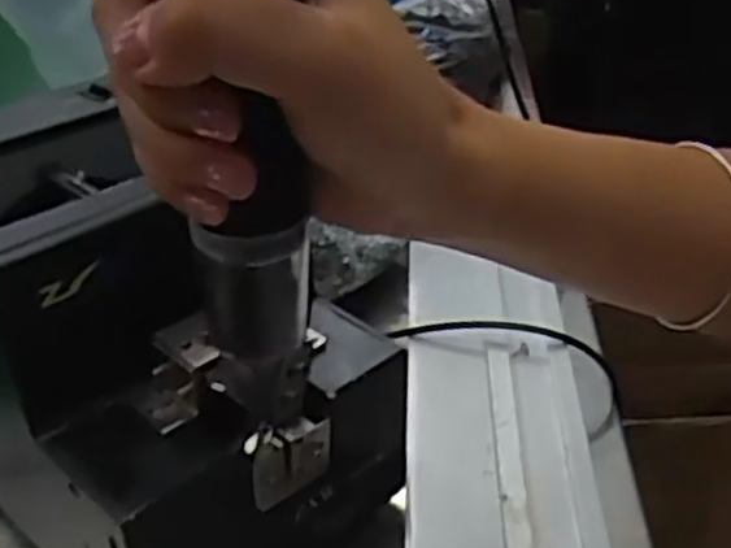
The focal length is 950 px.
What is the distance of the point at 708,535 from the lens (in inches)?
30.63

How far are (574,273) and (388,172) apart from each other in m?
0.088

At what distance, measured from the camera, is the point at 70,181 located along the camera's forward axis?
375mm

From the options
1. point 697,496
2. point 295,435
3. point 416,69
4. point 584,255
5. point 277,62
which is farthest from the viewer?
point 697,496

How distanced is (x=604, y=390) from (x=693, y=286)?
155 millimetres

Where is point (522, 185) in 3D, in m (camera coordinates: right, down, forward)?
(0.047, -0.026, 0.278)

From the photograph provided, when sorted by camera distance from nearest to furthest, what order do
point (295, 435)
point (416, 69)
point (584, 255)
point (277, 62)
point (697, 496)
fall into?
point (277, 62)
point (416, 69)
point (584, 255)
point (295, 435)
point (697, 496)

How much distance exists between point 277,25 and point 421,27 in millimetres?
477

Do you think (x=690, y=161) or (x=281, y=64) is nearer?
(x=281, y=64)

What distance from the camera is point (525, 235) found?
0.292 metres

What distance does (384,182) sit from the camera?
259 millimetres

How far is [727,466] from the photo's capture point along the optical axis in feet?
2.440

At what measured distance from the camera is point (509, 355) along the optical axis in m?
0.444

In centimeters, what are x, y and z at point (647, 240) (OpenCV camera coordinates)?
(9.2, -1.1, 30.3)

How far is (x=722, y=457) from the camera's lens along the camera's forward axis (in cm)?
74.0

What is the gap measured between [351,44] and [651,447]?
590 mm

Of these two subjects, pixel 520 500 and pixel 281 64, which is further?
pixel 520 500

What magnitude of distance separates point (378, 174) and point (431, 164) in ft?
0.050

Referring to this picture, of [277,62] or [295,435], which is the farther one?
[295,435]

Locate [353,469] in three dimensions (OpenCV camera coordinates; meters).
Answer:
(-0.004, 0.076, 0.368)

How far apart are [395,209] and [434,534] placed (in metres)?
0.149

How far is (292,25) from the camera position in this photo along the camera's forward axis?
225 mm

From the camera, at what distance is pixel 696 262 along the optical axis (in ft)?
1.023
